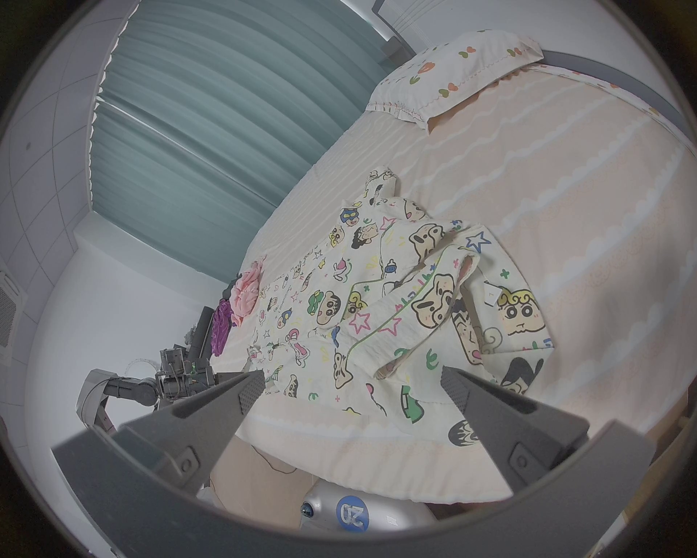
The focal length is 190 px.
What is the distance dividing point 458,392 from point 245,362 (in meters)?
0.561

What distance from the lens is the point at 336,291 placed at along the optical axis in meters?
0.303

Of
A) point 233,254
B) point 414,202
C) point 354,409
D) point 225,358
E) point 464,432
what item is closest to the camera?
point 464,432

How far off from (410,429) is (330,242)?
347mm

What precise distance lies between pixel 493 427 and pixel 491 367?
8.1 cm

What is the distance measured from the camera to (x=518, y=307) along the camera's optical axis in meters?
0.116

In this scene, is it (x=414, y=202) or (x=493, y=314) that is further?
(x=414, y=202)

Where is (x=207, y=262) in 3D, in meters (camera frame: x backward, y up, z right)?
(-2.206, 0.233, -1.946)

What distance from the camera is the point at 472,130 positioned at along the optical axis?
0.757 ft

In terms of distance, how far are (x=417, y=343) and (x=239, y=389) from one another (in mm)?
133

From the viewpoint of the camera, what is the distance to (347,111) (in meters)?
1.113

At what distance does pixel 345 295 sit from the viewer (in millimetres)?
285

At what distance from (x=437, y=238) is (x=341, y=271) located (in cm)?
17.3

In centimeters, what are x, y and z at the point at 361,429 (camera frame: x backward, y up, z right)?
(-17.1, -16.4, 1.4)

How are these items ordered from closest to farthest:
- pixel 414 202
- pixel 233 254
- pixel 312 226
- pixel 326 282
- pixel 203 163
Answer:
pixel 414 202
pixel 326 282
pixel 312 226
pixel 203 163
pixel 233 254

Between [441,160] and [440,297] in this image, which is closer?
[440,297]

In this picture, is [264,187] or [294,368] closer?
[294,368]

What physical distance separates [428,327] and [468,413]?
89 millimetres

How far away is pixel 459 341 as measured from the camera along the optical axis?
124mm

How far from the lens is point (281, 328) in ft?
1.328

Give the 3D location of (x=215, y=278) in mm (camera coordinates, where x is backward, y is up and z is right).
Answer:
(-2563, 15, -2073)

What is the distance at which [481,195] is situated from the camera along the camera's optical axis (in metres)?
0.184

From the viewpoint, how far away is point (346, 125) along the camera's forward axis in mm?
1191
